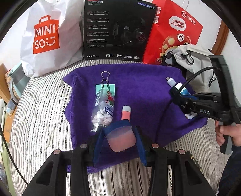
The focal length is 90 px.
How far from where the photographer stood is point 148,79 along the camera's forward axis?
10.13 inches

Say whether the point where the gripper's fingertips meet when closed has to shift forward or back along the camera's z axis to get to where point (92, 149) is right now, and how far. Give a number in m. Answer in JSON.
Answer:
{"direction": "back", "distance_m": 0.057}

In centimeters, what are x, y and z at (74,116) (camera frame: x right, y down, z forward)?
(-7.2, 1.9, 13.6)

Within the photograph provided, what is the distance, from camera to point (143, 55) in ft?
0.983

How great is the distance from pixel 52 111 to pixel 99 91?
123mm

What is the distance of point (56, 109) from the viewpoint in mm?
175

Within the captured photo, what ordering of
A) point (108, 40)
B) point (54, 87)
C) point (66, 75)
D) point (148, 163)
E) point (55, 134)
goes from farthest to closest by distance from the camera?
point (108, 40)
point (54, 87)
point (66, 75)
point (55, 134)
point (148, 163)

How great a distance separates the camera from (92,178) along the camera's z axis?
114mm

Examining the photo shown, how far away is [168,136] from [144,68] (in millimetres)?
194

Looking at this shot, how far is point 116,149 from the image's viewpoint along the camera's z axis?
102 millimetres

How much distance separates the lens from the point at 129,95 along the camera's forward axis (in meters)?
0.214

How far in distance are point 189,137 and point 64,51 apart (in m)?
0.405

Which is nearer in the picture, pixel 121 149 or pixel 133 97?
pixel 121 149

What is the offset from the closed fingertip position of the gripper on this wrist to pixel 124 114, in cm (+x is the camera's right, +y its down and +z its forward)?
(1.0, -1.6, 4.2)

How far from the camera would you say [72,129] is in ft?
0.403

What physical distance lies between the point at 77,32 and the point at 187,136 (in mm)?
410

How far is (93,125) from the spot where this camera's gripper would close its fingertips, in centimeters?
4.0

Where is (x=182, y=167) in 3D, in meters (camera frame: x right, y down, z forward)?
(0.049, 0.048, 0.045)

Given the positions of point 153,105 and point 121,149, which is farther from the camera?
point 153,105

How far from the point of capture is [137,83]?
0.242 meters

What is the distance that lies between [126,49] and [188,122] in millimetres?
292

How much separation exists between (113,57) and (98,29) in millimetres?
114

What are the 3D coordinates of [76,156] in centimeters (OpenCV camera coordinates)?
(-3.5, 4.2, 6.1)

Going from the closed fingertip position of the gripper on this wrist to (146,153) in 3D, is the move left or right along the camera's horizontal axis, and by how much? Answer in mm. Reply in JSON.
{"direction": "right", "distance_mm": 24}

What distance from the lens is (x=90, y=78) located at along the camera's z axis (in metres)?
0.212

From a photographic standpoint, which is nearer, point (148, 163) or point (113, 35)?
point (148, 163)

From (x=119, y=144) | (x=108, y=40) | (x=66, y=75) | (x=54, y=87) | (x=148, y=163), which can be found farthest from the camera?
(x=108, y=40)
